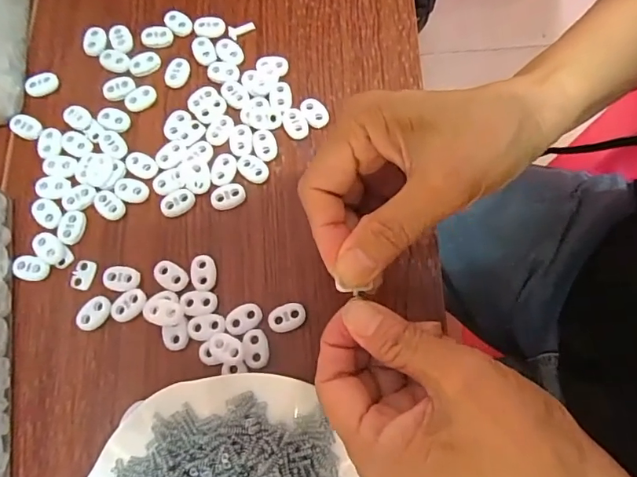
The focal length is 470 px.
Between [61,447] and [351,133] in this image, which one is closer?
[351,133]

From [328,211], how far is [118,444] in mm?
171

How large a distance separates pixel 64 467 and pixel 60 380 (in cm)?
5.1

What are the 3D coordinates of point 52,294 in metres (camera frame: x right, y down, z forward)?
(-0.171, 0.036, 0.302)

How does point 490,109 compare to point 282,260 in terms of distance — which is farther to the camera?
point 282,260

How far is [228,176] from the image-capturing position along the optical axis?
1.026ft

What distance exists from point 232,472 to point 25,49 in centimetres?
32.9

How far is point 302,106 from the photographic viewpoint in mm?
324

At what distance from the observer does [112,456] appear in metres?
0.252

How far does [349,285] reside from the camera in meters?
0.211

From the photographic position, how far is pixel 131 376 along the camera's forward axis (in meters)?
0.282

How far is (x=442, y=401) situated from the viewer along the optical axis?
0.185 m

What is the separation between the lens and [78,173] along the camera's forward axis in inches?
12.44

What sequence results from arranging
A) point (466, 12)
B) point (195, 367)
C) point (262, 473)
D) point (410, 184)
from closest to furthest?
point (410, 184), point (262, 473), point (195, 367), point (466, 12)

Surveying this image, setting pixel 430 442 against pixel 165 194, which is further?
pixel 165 194

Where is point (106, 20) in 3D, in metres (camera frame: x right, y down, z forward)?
(-0.157, -0.162, 0.350)

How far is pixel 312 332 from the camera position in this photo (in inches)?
11.02

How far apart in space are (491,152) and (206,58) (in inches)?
8.90

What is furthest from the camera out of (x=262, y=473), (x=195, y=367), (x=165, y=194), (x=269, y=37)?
(x=269, y=37)

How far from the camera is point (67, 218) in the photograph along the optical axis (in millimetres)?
308

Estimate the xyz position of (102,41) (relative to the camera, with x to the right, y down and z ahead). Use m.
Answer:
(-0.157, -0.143, 0.343)

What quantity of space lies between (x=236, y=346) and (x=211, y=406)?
35 millimetres

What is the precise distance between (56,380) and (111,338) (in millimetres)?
45
